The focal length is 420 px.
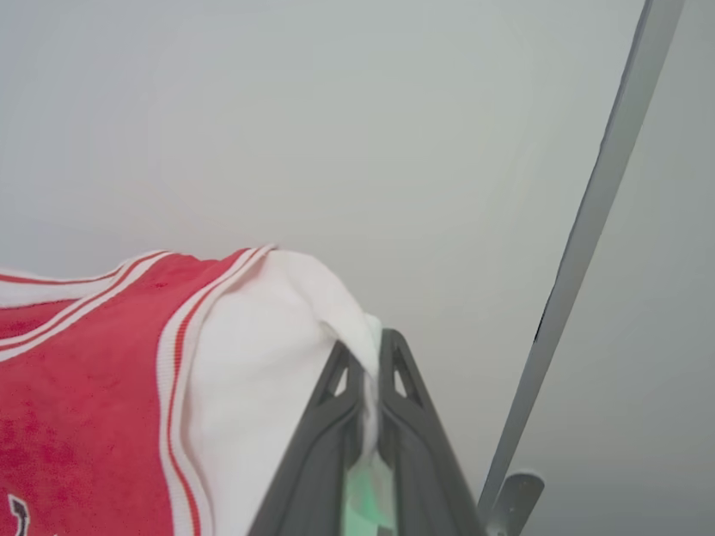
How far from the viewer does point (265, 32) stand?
0.28m

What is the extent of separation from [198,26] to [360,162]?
14.1 centimetres

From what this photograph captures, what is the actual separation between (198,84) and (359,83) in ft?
0.36

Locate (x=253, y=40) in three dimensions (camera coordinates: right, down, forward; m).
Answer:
(-0.070, -0.153, 0.284)

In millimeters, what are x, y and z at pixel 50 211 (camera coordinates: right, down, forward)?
(-218, -40, 300)

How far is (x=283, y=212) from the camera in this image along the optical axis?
301 mm

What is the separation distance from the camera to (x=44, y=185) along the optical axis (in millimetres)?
293

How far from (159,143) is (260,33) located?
0.10 metres

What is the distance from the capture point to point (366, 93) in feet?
0.96

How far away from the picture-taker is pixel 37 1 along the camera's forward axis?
280 millimetres

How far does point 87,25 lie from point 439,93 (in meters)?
0.24

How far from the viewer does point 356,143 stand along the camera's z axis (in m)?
0.30

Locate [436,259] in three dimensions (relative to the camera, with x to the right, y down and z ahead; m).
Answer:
(0.059, -0.006, 0.324)

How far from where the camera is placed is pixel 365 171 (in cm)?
30.3

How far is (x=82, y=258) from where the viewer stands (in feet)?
1.04

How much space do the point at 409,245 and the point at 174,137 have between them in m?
0.18

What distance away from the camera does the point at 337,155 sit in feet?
0.98

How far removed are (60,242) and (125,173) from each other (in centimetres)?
7.6
